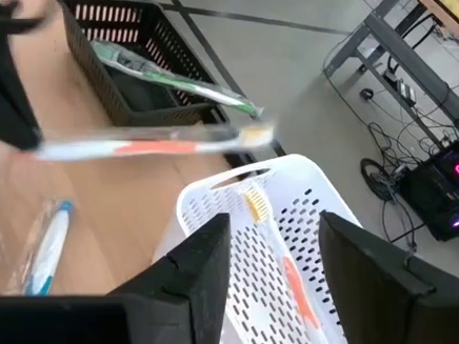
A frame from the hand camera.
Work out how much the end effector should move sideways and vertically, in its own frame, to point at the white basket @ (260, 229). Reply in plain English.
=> You'd move 4 millimeters right and 84 millimeters down.
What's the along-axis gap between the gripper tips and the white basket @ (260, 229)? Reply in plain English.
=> 139 millimeters along the approach axis.
